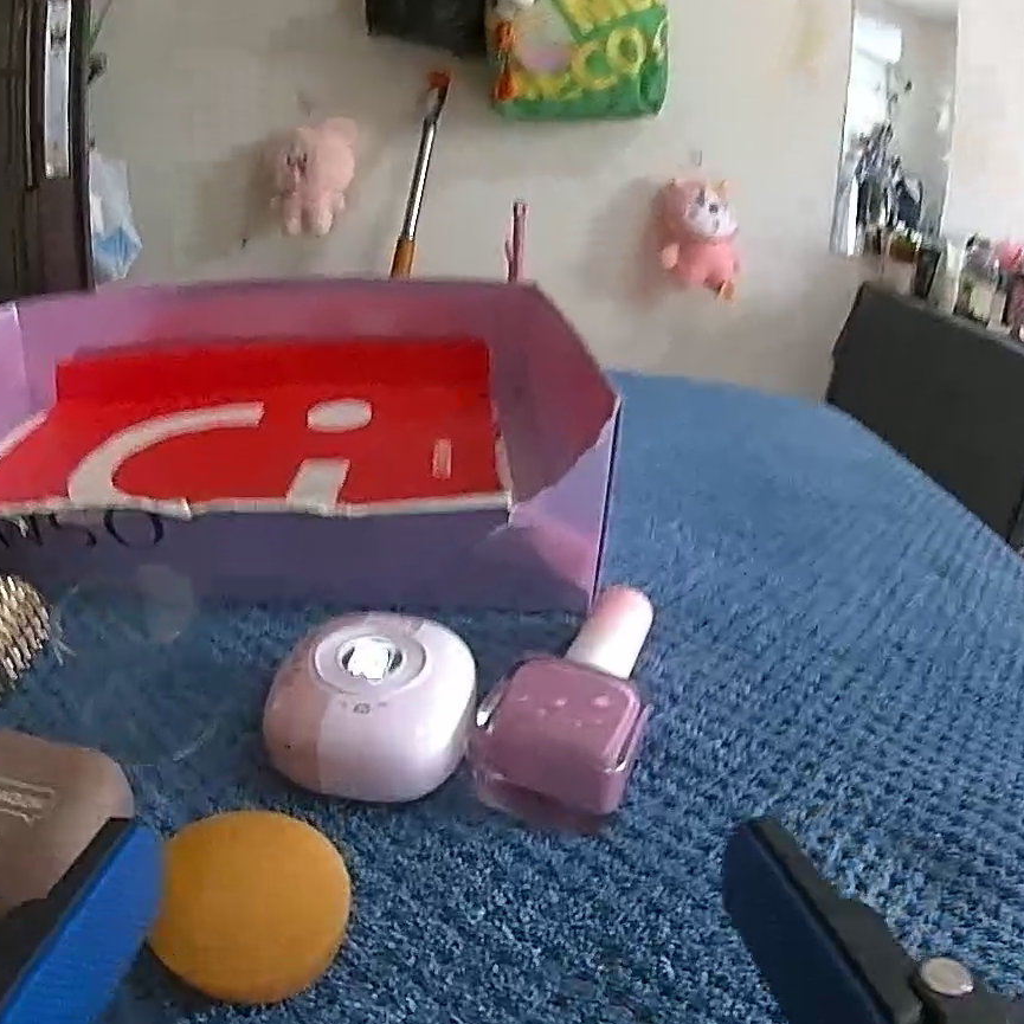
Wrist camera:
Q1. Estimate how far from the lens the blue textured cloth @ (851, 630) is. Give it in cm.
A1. 21.9 centimetres from the camera.

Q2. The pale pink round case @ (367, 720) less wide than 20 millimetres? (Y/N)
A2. N

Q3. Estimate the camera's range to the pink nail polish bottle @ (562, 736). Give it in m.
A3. Somewhere near 0.151 metres.

